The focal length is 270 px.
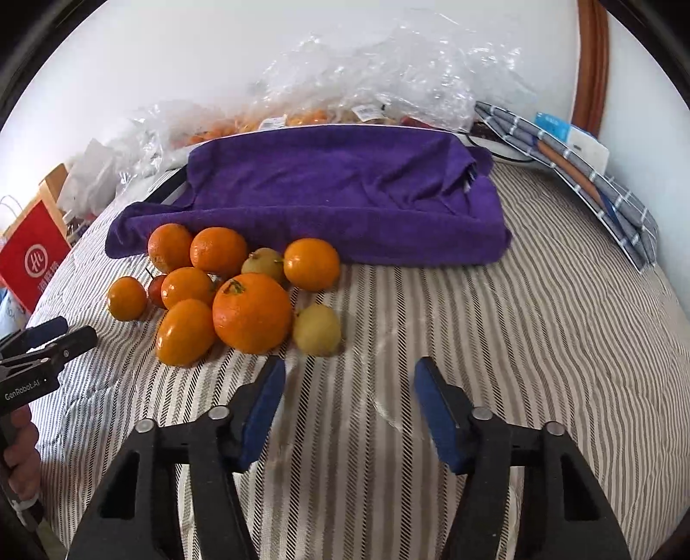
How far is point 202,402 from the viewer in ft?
0.378

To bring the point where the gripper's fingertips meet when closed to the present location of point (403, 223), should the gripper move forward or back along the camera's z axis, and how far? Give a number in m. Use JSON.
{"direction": "forward", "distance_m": 0.021}

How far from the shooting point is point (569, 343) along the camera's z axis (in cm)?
12.7

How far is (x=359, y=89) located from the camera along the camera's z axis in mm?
326

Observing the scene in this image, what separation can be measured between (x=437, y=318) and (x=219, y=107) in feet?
1.807

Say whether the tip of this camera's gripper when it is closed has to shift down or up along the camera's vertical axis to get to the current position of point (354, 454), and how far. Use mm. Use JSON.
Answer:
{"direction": "down", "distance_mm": 34}

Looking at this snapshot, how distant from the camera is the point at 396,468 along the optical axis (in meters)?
0.096

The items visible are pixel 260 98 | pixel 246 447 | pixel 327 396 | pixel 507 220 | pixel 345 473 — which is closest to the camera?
pixel 246 447

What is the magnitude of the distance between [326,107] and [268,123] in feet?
0.325

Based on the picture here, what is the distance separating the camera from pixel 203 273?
0.492ft

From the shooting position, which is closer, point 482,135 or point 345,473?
point 345,473

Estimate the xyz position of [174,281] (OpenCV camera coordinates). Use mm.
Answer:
(-109, -7, 140)

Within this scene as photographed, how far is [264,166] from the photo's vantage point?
28.1cm

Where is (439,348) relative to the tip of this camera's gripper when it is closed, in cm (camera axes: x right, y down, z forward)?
(4.6, -0.7, 0.4)

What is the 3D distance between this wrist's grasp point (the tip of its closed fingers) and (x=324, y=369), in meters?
0.014

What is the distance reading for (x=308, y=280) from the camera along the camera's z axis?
0.147 m

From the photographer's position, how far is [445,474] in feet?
0.300

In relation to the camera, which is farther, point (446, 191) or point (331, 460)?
point (446, 191)

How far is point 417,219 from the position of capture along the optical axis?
0.148 m

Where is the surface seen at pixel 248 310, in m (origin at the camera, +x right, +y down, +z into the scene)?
(-0.047, 0.008, 0.117)

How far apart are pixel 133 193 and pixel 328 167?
1.101 feet

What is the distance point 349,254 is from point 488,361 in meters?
0.106

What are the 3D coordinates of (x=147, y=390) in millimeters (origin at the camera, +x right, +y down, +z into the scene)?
(-120, 58, 116)

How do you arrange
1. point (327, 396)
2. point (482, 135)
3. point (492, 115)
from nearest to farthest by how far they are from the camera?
point (327, 396)
point (492, 115)
point (482, 135)

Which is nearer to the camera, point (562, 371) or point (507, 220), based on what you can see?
point (562, 371)

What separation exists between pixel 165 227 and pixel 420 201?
0.668 feet

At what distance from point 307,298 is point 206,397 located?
0.272 feet
